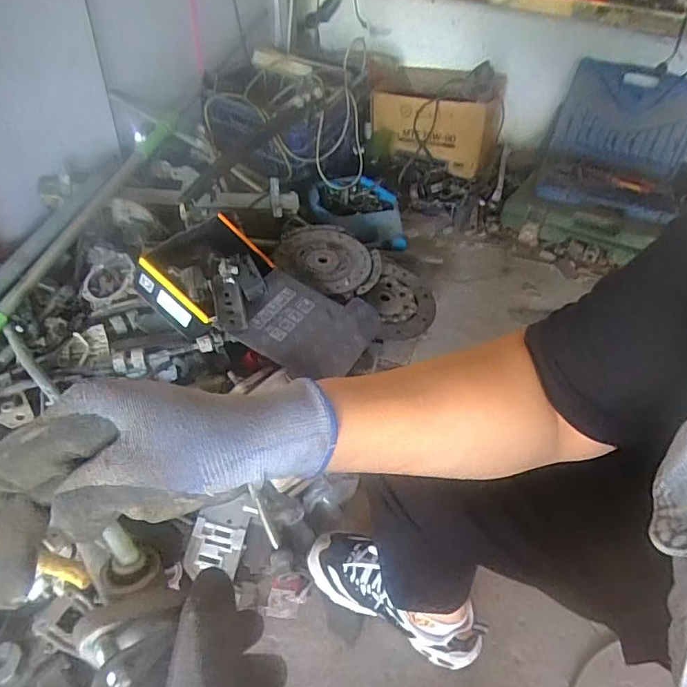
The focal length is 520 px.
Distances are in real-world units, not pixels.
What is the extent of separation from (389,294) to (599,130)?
972mm

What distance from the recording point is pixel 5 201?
1.039m

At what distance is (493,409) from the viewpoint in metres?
0.308

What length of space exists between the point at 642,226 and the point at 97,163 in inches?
53.28

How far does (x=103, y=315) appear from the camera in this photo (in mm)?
973

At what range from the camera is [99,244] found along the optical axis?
1.092 meters

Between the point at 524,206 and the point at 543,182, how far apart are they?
0.415 feet

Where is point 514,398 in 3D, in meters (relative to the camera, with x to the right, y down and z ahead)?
(0.104, 0.033, 0.315)

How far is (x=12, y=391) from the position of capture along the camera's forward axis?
842 mm

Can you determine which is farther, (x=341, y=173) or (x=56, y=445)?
(x=341, y=173)

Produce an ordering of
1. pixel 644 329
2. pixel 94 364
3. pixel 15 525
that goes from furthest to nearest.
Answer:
1. pixel 94 364
2. pixel 644 329
3. pixel 15 525

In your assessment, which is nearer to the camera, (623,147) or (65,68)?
(65,68)

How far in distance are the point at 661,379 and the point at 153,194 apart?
1.106 m

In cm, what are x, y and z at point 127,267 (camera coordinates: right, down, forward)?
(-42.1, -14.7, 101.5)

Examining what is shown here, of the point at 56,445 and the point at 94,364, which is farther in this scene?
the point at 94,364

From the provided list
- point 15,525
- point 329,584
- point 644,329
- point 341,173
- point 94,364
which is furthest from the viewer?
point 341,173

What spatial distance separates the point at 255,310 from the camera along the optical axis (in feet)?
3.064

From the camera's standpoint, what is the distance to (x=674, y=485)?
0.240 metres

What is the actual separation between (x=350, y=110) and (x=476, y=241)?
1.700ft

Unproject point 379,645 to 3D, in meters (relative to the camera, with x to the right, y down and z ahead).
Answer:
(0.051, 0.431, 0.723)

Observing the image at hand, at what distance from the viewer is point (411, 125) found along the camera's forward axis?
161.8 cm

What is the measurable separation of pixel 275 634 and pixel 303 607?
0.056 m

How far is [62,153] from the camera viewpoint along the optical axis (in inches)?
43.88
